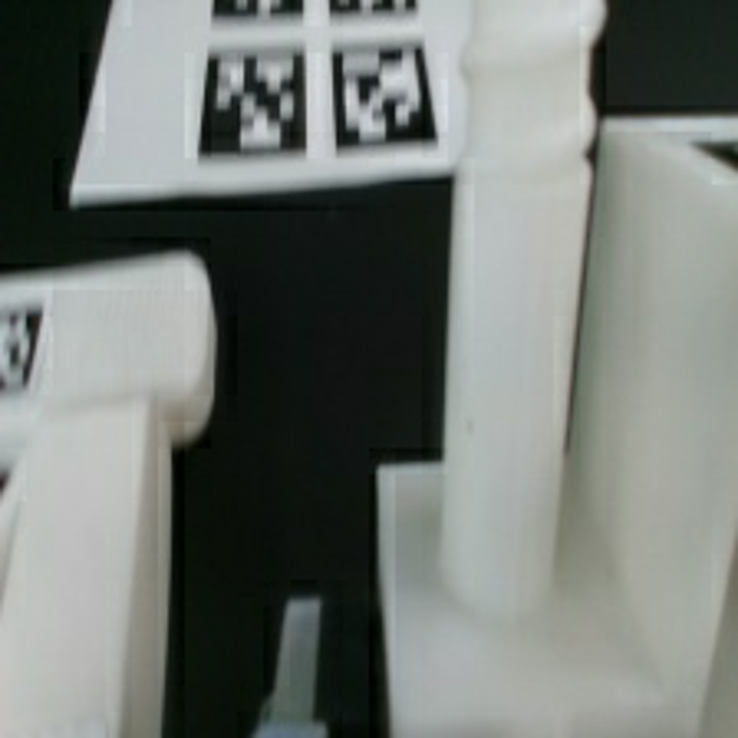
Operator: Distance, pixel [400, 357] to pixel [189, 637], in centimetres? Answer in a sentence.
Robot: The Euclidean distance from pixel [400, 357] to pixel [189, 637] measures 9 cm.
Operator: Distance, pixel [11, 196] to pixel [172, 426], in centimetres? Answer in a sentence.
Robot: The Euclidean distance from pixel [11, 196] to pixel [172, 426] measures 12 cm.
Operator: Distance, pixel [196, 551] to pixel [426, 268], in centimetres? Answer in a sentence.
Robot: The Euclidean distance from pixel [196, 551] to pixel [426, 268] measures 11 cm.
